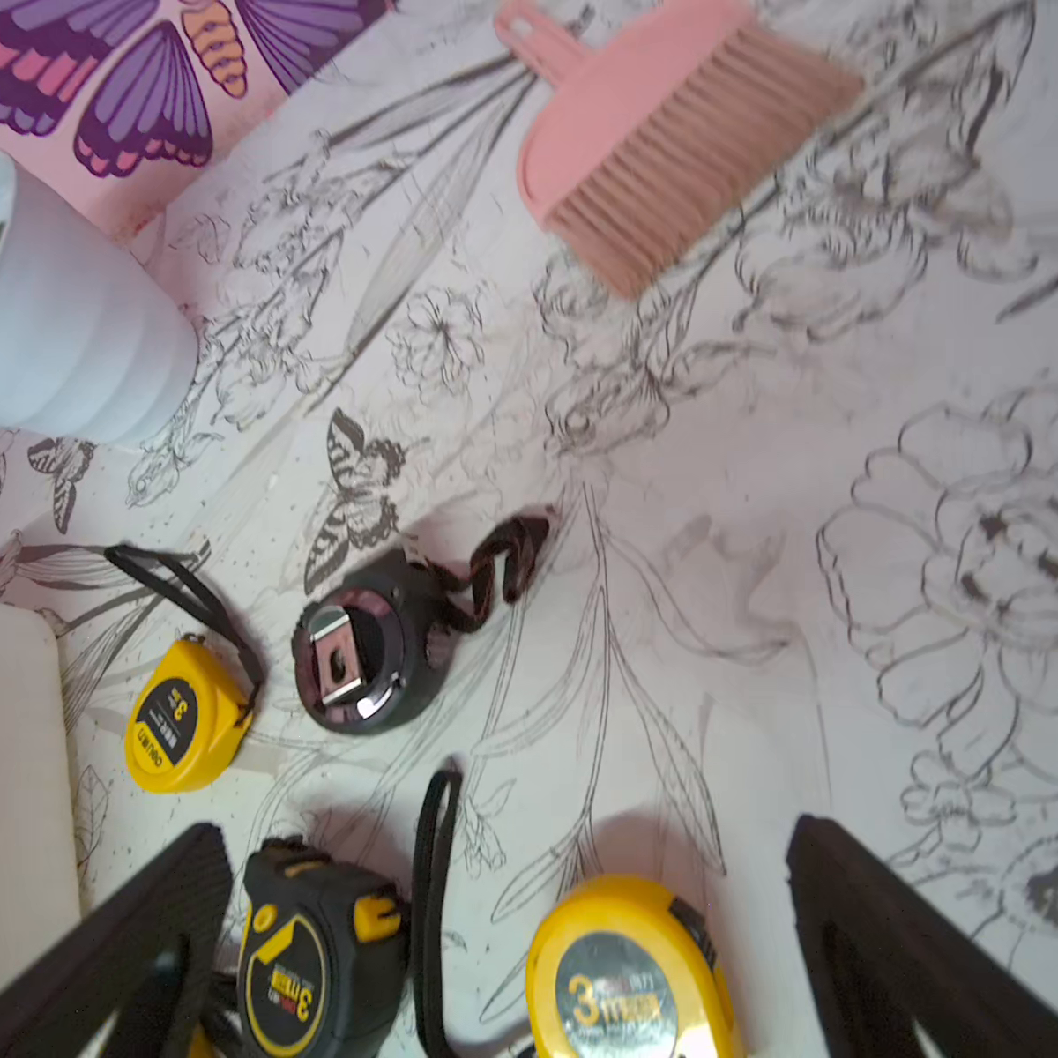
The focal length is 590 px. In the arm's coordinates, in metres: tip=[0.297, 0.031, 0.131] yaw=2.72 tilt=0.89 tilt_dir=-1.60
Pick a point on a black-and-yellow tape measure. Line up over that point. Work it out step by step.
Black-and-yellow tape measure: pixel (317, 961)
Spot straight below the gripper: (668, 798)
Offset right in the picture ≈ -0.115 m
Offset up in the picture ≈ -0.049 m
Picture right, in the arm's axes = (cos(yaw), sin(yaw)) = (cos(2.72), sin(2.72)) = (-0.912, 0.409)
Picture up, in the arm's axes = (-sin(yaw), cos(yaw)) = (-0.409, -0.912)
Move = offset right × picture right + offset up × picture up = -0.115 × (-0.912, 0.409) + (-0.049) × (-0.409, -0.912) = (0.125, -0.002) m
Target = tip + move = (0.297, 0.031) + (0.125, -0.002) = (0.422, 0.029) m
Distance to move = √(0.125² + (-0.002)²) = 0.125 m
Already lined up (within 0.02 m)? 0.125 ≥ 0.02, so no
